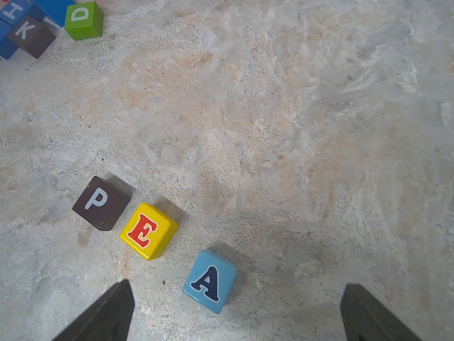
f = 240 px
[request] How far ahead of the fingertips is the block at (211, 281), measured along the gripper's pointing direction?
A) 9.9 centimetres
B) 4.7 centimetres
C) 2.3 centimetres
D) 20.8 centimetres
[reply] B
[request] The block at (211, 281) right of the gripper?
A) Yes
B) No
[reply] B
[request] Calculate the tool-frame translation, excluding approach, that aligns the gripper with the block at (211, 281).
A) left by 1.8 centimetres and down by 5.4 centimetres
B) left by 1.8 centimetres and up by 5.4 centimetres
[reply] A
